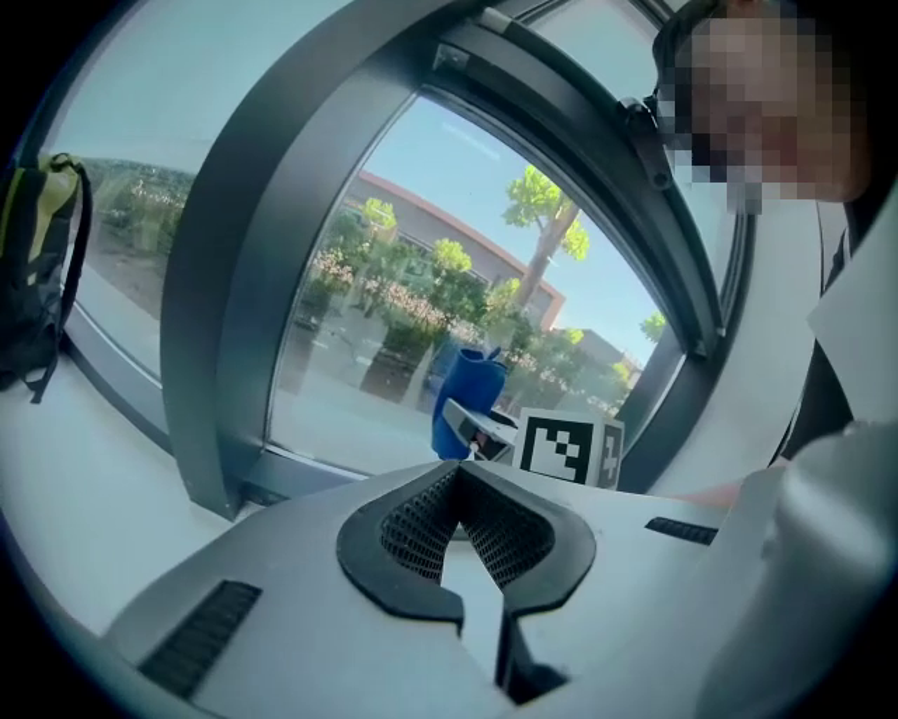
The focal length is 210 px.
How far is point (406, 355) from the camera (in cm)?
32.9
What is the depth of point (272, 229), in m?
0.12
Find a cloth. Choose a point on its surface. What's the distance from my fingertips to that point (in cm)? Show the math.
Where the fingertips would meet: at (468, 453), depth ≈ 11.0 cm
Cloth: at (463, 400), depth ≈ 25.7 cm
Forward = object depth − fingertip depth = 25.7 − 11.0 = 14.7 cm
Right of the fingertips ≈ 0.4 cm
Down from the fingertips ≈ 0.2 cm
Distance = √(forward² + right² + down²) = √(14.7² + 0.4² + 0.2²) = 14.7 cm
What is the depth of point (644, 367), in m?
0.52
